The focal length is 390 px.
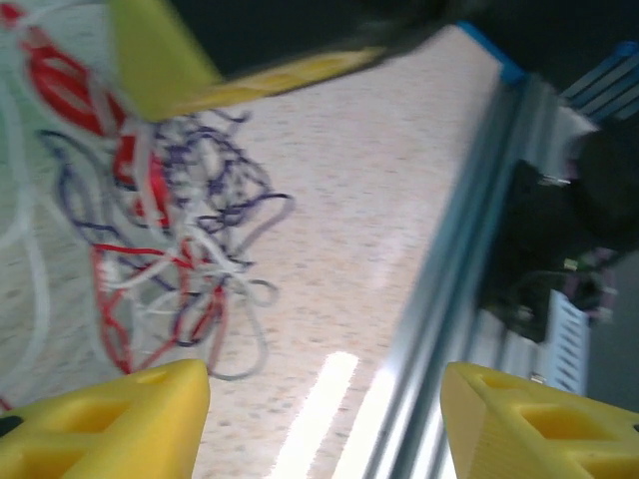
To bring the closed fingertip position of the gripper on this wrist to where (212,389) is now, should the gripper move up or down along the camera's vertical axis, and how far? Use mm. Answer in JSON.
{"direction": "down", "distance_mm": 44}

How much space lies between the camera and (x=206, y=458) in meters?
0.187

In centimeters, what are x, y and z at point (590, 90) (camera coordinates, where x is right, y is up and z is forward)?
(37.1, 20.4, 52.6)

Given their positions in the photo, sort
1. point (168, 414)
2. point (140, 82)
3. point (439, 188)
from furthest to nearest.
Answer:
point (439, 188) → point (140, 82) → point (168, 414)

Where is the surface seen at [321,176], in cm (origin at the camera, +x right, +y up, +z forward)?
(0.2, 4.8, 29.5)

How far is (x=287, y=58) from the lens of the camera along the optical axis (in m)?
0.075

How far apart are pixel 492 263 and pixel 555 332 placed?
82 millimetres

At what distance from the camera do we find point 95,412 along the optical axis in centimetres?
7.2

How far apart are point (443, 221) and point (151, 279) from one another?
0.771 ft

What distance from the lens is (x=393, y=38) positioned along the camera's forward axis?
0.280 ft

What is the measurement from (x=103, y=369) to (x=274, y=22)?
0.180m

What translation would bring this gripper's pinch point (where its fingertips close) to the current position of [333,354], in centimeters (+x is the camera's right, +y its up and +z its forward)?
(0.8, -3.7, 14.5)

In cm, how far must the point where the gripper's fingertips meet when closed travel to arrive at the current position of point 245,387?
13.1

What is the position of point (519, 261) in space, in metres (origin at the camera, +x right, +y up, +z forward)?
(0.174, -0.020, 0.336)

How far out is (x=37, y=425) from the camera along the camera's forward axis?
0.206ft

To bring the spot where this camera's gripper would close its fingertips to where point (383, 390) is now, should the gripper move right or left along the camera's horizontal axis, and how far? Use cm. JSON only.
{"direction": "right", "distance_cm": 3.9}

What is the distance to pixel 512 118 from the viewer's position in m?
0.467

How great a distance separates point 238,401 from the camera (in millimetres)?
205

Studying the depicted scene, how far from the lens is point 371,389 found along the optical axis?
0.783ft

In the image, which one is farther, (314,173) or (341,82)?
(341,82)

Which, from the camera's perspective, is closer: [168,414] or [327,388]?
[168,414]

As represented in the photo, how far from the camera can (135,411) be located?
0.220 ft

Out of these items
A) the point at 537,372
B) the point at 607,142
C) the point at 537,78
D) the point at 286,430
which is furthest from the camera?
the point at 537,78

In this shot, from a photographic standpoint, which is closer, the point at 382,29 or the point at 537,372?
the point at 382,29

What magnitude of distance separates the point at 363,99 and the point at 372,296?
189 mm

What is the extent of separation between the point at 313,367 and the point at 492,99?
399 millimetres

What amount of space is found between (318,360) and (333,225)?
3.80 inches
